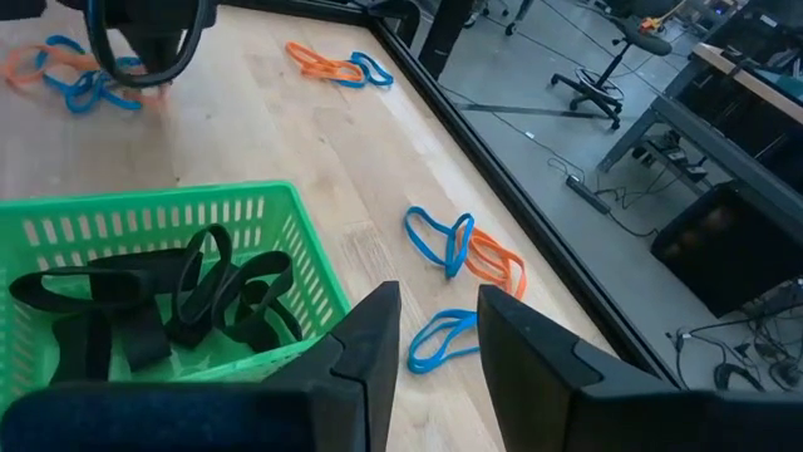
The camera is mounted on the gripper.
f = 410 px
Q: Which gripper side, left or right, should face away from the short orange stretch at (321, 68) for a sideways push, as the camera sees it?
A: right
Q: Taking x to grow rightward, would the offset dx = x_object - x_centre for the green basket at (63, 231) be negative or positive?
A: negative
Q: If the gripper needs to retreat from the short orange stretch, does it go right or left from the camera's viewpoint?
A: right
